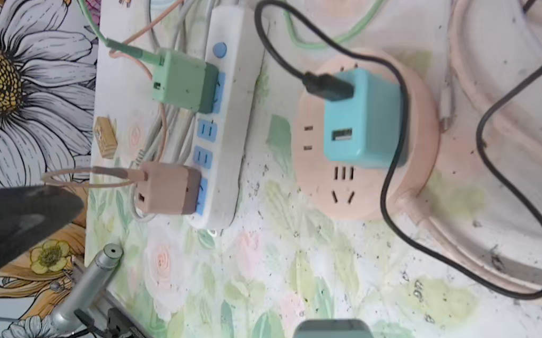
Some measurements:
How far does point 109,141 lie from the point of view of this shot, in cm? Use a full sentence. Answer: Point 109,141 is at a depth of 60.5cm.
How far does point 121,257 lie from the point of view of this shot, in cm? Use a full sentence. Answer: Point 121,257 is at a depth of 57.4cm.
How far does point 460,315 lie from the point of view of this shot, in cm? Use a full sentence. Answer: Point 460,315 is at a depth of 18.4cm.
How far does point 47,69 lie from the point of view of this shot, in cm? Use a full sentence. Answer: Point 47,69 is at a depth of 70.5cm.
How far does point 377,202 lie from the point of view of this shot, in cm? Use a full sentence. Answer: Point 377,202 is at a depth of 20.4cm.
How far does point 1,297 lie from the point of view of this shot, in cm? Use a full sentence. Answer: Point 1,297 is at a depth of 69.0cm.
